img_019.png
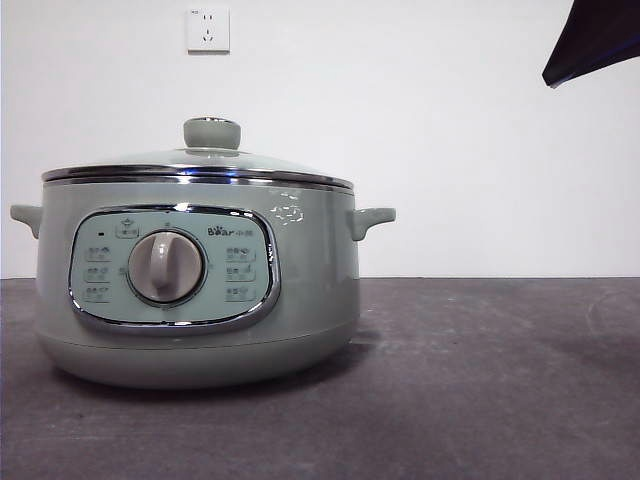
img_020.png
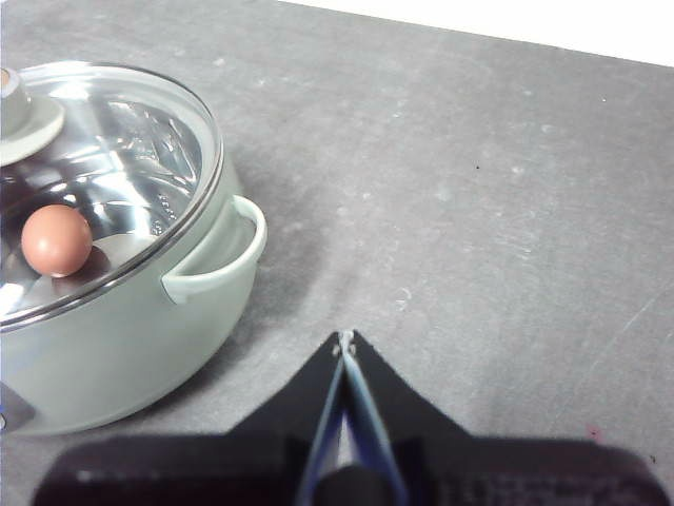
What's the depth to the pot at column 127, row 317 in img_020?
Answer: 25.2 centimeters
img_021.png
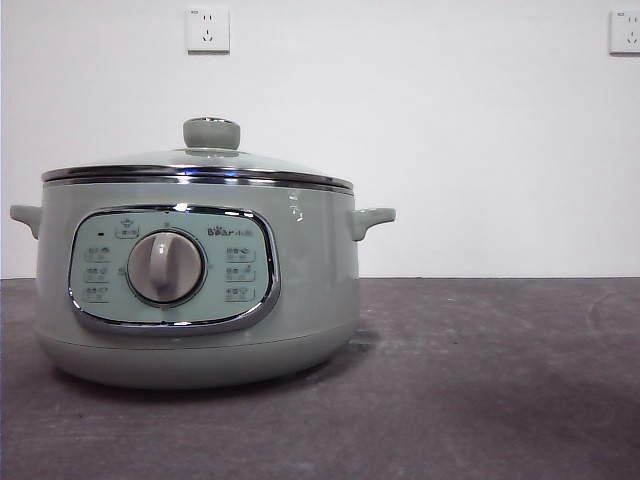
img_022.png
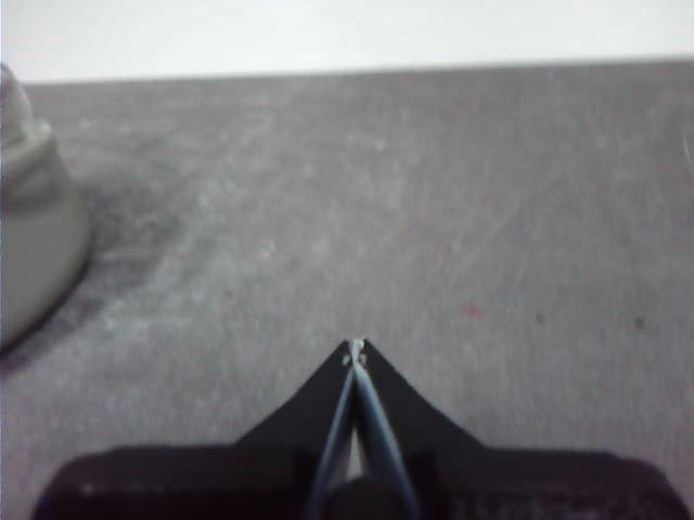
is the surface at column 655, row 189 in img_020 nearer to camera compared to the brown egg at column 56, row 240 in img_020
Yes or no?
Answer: No
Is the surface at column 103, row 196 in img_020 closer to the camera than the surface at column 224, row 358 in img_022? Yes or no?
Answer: No
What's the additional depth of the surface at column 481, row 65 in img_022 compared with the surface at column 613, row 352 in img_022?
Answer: 43.7 centimeters
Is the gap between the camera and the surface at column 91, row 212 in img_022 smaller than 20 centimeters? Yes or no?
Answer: No
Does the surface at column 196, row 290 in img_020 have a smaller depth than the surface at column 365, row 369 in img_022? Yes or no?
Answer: No
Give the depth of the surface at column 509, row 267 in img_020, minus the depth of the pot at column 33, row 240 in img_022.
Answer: 12.5 centimeters
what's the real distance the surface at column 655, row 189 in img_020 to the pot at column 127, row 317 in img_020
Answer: 47.5 centimeters
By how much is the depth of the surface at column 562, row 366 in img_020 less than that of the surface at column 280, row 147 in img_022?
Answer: 17.1 centimeters
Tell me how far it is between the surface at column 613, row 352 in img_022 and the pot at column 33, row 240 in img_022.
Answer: 32.5 centimeters
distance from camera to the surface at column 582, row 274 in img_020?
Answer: 39.9 centimeters
